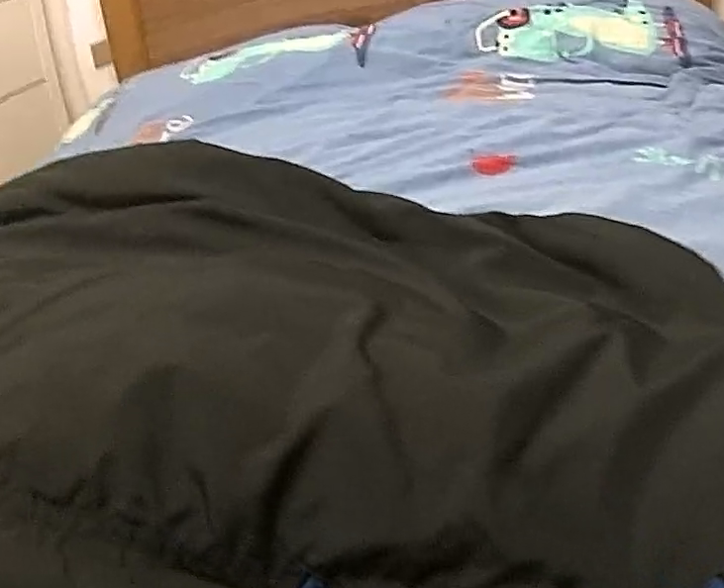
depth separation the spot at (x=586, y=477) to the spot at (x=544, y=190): 36.4 cm
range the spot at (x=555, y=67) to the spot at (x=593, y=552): 90.8 cm
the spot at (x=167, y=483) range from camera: 11.9 cm
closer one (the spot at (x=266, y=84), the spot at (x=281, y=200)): the spot at (x=281, y=200)
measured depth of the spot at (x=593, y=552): 10.5 cm
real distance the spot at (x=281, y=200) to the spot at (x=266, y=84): 83.1 cm
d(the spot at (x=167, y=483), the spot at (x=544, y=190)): 42.2 cm
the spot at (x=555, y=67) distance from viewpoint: 87.8 cm
